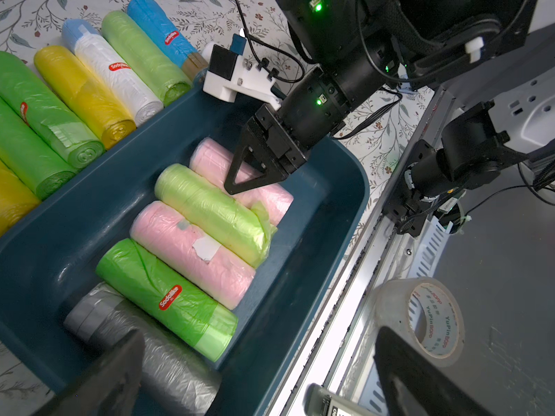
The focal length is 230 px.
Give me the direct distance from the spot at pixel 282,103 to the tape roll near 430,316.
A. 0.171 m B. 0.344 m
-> B.
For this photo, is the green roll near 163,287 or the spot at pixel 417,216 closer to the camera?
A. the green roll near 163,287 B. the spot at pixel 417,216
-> A.
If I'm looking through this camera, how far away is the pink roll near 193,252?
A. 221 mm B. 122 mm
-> A.
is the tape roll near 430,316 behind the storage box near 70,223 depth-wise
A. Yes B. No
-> A.
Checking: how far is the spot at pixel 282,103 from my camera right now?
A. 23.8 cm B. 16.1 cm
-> A.
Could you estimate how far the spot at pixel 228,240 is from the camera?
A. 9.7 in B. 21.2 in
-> A.
